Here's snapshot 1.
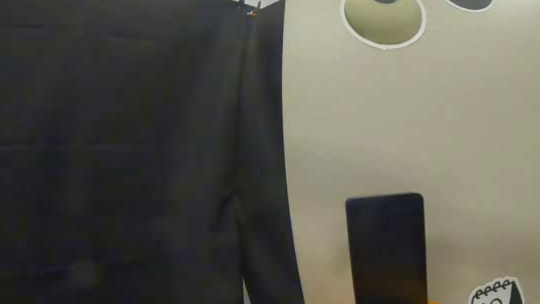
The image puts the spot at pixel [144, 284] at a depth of 83 centimetres.
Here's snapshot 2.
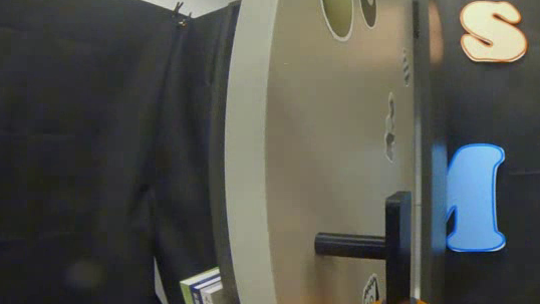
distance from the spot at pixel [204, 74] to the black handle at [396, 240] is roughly 113 centimetres
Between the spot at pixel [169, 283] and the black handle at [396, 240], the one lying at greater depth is the spot at pixel [169, 283].
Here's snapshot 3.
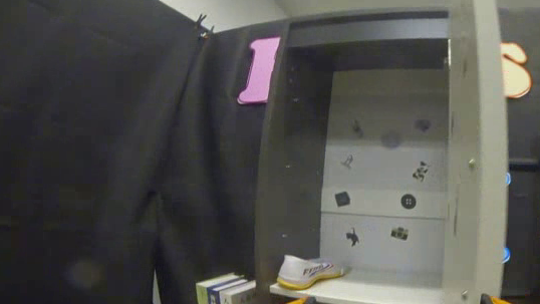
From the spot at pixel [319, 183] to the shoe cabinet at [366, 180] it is 12 centimetres.
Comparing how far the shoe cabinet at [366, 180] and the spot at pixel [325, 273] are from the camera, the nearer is the spot at pixel [325, 273].
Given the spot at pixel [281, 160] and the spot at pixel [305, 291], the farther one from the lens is the spot at pixel [281, 160].
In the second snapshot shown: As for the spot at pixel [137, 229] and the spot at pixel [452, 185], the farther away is the spot at pixel [137, 229].
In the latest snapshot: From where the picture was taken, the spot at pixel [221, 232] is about 107 centimetres away.
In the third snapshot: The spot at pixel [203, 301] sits 72 centimetres from the camera.
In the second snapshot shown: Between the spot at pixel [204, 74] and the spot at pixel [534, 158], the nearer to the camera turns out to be the spot at pixel [534, 158].
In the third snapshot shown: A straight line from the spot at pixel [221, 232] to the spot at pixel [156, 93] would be 61 centimetres long.
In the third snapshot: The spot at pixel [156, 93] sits 117 centimetres from the camera.
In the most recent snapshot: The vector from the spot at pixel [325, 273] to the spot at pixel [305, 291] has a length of 8 centimetres.
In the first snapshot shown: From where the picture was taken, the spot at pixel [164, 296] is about 86 centimetres away.
